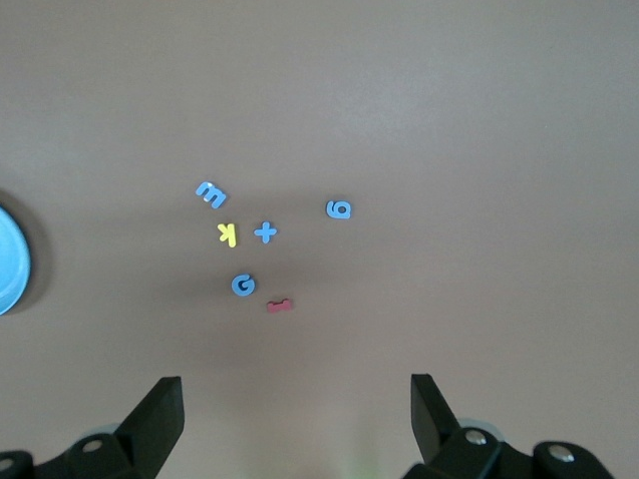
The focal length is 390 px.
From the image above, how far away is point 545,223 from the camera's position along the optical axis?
541 millimetres

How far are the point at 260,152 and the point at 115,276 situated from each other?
28.0 centimetres

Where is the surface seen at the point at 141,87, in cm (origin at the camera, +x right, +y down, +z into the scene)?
(-23.2, -19.9, 50.6)

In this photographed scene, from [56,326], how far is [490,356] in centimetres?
66.4

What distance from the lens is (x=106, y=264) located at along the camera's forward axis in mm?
562

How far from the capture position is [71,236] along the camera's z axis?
55.4cm

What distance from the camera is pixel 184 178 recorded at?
0.53 metres

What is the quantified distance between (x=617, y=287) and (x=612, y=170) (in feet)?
0.57

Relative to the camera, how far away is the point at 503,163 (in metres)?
0.52

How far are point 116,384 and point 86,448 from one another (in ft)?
1.96

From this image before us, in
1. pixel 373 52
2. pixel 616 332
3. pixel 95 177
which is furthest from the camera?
pixel 616 332

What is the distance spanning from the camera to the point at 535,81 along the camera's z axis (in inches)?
19.58

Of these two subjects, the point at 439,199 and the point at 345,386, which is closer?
the point at 439,199

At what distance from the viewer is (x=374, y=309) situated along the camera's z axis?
57.4cm

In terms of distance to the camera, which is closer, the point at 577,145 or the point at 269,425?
the point at 577,145

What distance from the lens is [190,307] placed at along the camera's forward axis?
1.891 ft

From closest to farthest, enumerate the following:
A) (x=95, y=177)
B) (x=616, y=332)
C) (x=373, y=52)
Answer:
(x=373, y=52) < (x=95, y=177) < (x=616, y=332)

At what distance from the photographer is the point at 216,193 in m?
0.53

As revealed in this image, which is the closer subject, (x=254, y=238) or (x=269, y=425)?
(x=254, y=238)

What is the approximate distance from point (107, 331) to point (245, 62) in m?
0.44

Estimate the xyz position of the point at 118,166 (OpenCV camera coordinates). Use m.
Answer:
(-0.274, -0.099, 0.530)

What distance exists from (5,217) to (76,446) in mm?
574

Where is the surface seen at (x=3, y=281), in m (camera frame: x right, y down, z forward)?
(-0.459, 0.061, 0.562)
